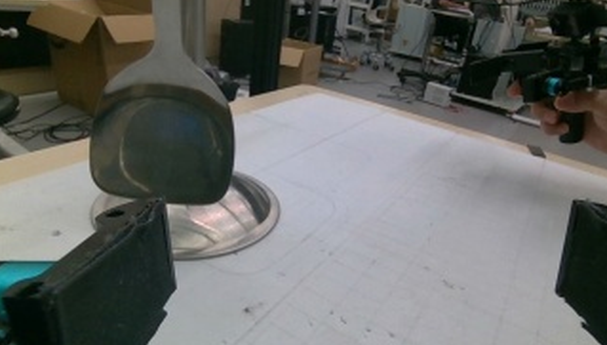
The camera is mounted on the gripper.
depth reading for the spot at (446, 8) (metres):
4.3
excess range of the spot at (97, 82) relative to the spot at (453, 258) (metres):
1.8
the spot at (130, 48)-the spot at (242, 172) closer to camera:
spot at (242, 172)
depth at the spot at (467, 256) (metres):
0.3
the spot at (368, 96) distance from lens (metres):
3.5
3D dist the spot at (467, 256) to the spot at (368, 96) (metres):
3.2
